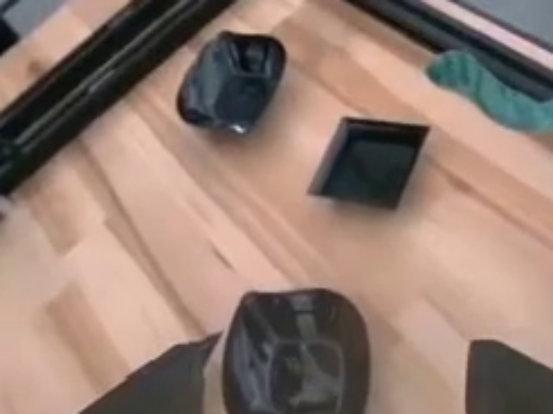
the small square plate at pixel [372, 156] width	2.2 in
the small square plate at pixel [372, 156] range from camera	18.5 in
